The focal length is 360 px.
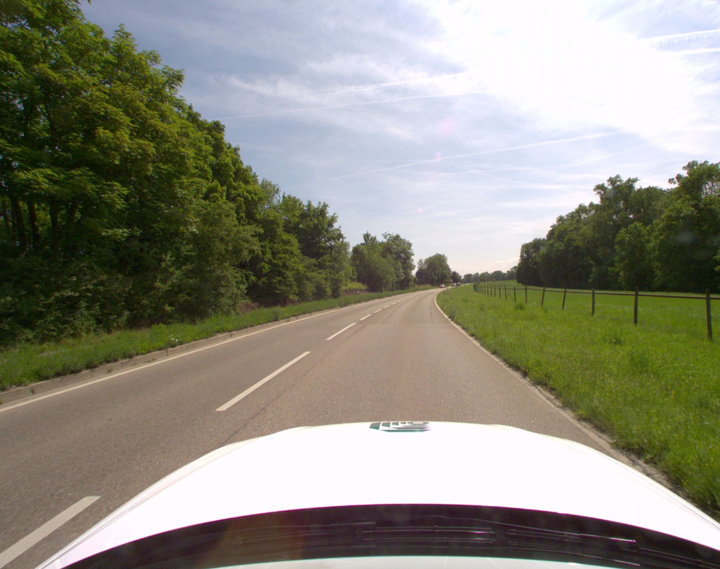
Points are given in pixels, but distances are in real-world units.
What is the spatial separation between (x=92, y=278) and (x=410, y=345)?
10085mm

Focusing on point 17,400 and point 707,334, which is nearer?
point 17,400

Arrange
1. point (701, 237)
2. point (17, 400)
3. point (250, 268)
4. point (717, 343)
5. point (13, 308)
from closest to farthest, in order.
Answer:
point (17, 400)
point (717, 343)
point (13, 308)
point (250, 268)
point (701, 237)

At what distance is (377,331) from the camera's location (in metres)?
12.0

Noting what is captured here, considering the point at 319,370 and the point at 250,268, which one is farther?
the point at 250,268

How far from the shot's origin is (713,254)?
6575cm

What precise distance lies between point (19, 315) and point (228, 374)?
7.62m

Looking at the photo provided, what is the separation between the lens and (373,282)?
61.6 metres

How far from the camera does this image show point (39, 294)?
419 inches

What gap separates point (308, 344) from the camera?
377 inches

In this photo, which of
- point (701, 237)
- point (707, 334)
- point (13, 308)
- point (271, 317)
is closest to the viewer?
point (707, 334)

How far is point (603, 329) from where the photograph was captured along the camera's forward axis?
9601 mm

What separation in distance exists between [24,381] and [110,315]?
723 cm

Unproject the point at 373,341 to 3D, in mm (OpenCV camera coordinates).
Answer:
(400, 1509, 9696)

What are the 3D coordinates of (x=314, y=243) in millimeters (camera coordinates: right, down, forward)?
(-5334, -5013, 45175)

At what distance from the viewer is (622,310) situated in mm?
14530

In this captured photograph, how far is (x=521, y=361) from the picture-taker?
591 centimetres

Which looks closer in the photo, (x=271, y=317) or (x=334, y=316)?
(x=271, y=317)

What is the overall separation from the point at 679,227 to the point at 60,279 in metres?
91.6

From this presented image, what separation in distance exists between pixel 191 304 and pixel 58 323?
6703mm

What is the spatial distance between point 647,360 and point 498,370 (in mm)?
2525

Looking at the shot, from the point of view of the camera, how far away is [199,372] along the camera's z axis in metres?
7.01

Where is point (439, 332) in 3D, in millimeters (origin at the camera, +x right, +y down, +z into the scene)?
(2547, 1481, 11229)
